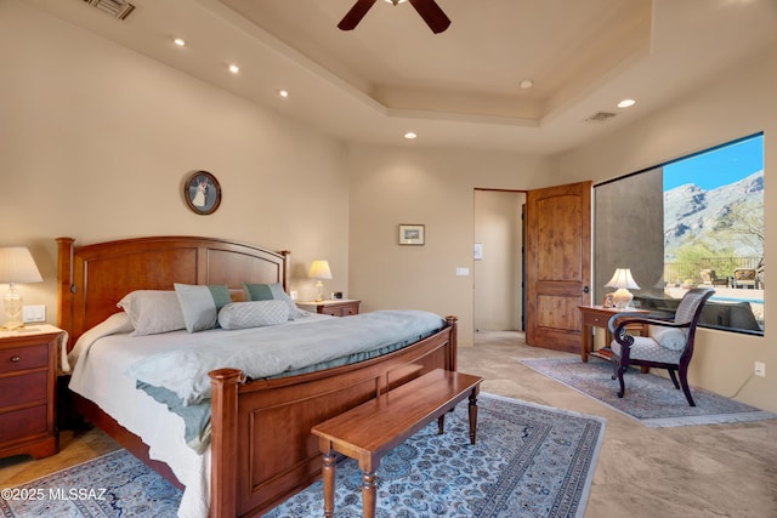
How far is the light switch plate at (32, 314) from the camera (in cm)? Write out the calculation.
Endpoints: (22, 313), (46, 313)
True span ≈ 16.9 cm
Span in the image = 46 − 22 = 24 px
Focal length ≈ 370 px
Distance = focal length × true span ÷ span in the image = 370 × 16.9 ÷ 24 = 260.5 cm
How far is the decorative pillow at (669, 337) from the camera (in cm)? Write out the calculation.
Endpoints: (650, 336), (686, 340)
True span ≈ 32.5 cm
Span in the image = √((686 − 650)² + (340 − 336)²) = 36 px
Distance = focal length × true span ÷ span in the image = 370 × 32.5 ÷ 36 = 334.0 cm
